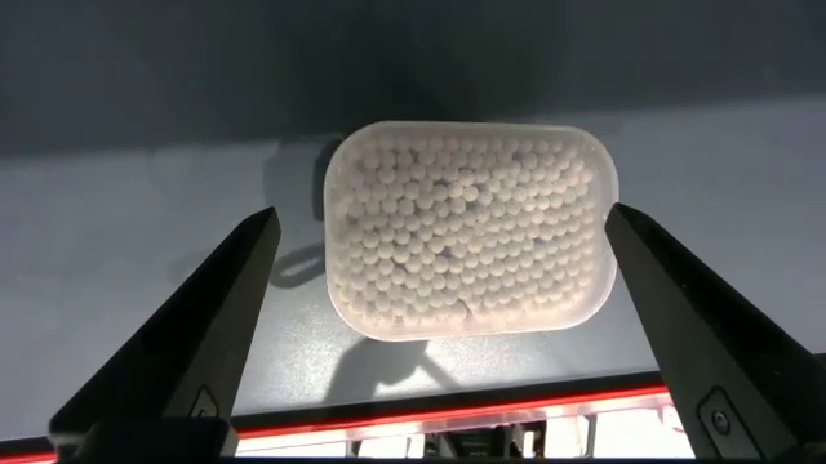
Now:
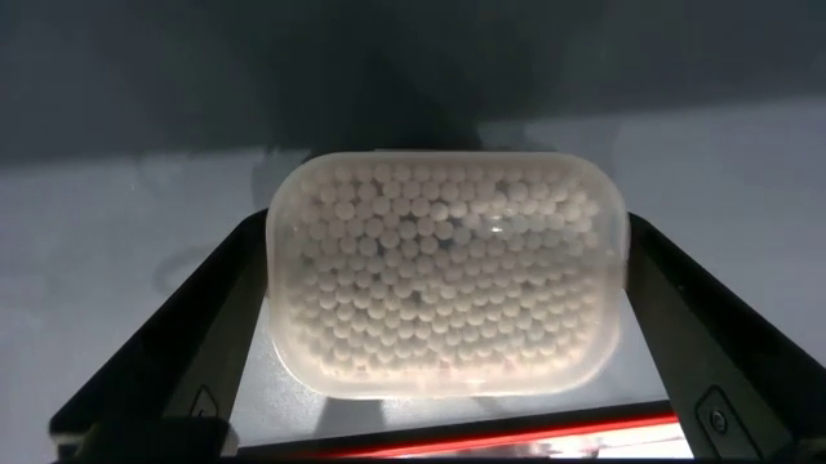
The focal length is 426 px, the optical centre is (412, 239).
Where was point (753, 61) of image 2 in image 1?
[732, 61]
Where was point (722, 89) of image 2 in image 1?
[706, 86]
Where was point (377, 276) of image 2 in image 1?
[414, 234]
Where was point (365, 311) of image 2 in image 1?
[404, 265]
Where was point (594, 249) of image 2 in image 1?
[591, 209]
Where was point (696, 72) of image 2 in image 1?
[683, 71]
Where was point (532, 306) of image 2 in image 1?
[543, 257]
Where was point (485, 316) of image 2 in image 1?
[505, 267]
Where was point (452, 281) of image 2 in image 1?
[478, 238]
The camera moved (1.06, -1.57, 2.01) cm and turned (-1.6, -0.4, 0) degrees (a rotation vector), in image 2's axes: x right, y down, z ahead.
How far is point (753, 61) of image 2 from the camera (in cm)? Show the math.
Match in image 1: (732, 61)
Lens distortion: small
With the camera's turn undone = (732, 61) rotated by (1.6, 0.4, 0) degrees = (741, 46)
Parallax in y = 46 - 61 = -15 px
Pixels from centre = 46 - 239 = -193 px
Depth = (focal length · move down - pixels from centre · move ahead) / parallax = (426 · (-1.57) - (-193) · 2.01) / (-15) = (-668.82 - (-387.93)) / (-15) = -280.89 / (-15) = 18.7 cm
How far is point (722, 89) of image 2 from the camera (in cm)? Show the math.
Match in image 1: (706, 86)
Lens distortion: small
With the camera's turn undone = (706, 86) rotated by (1.6, 0.4, 0) degrees = (714, 72)
Parallax in y = 72 - 89 = -17 px
Pixels from centre = 72 - 239 = -167 px
Depth = (focal length · move down - pixels from centre · move ahead) / parallax = (426 · (-1.57) - (-167) · 2.01) / (-17) = (-668.82 - (-335.67)) / (-17) = -333.15 / (-17) = 19.6 cm
